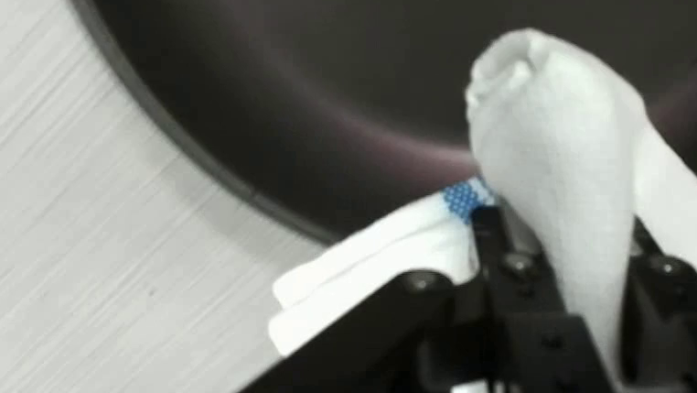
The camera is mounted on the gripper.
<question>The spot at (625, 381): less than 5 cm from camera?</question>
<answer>no</answer>
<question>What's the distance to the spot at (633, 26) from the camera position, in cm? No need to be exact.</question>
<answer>25 cm</answer>
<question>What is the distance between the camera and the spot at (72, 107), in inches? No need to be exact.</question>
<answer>12 in</answer>
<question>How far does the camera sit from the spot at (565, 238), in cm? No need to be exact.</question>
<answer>13 cm</answer>
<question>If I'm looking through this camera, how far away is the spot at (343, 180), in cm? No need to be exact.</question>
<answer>27 cm</answer>
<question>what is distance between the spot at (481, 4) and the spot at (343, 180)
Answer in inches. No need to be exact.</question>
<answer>3 in</answer>
